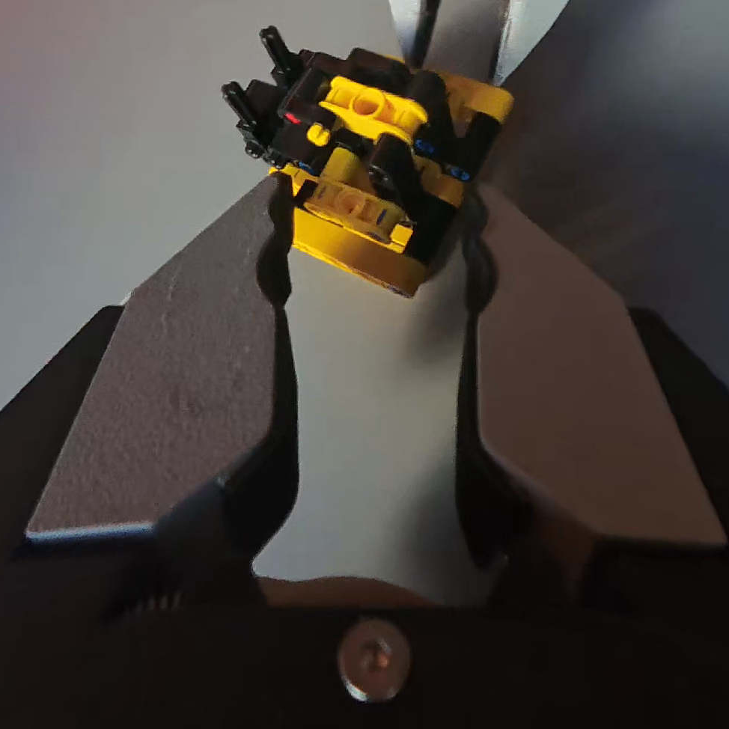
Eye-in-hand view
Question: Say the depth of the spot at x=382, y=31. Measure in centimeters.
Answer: 18.3 cm.

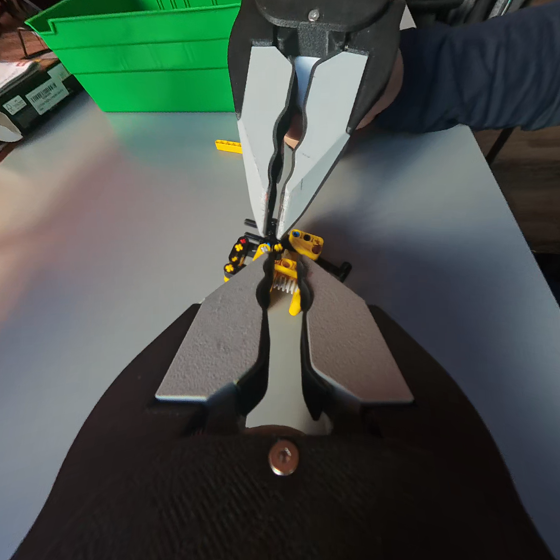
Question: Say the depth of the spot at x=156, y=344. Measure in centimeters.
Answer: 8.0 cm.

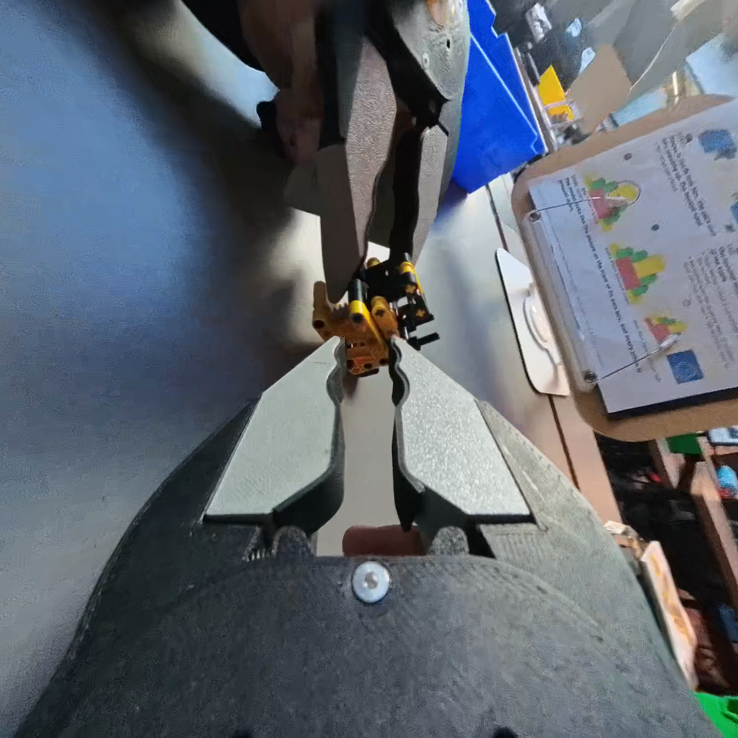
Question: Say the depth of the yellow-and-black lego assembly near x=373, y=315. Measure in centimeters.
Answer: 14.0 cm.

